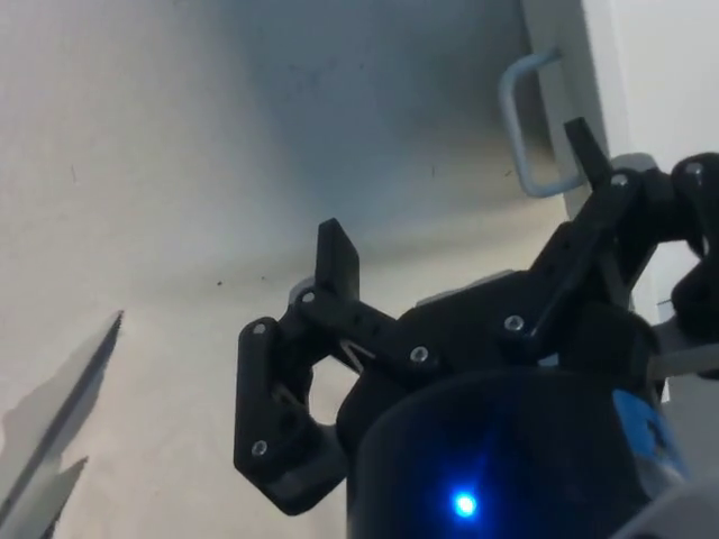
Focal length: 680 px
**From this vantage point, how far off is the spot at pixel <21, 281>?
a. 0.285 metres
b. 0.442 metres**
b. 0.442 metres

**How far off is the spot at pixel <272, 124> from whoever took this picture?
a. 0.227 metres
b. 0.330 metres
c. 0.694 metres
d. 0.478 metres**
d. 0.478 metres

**Report the depth value at the spot at pixel <5, 118>.
a. 0.784 metres
b. 0.404 metres**
b. 0.404 metres

**Depth comparison between the spot at pixel <279, 512> and the spot at pixel <157, 414>: which is farther?
a. the spot at pixel <279, 512>
b. the spot at pixel <157, 414>**
a. the spot at pixel <279, 512>

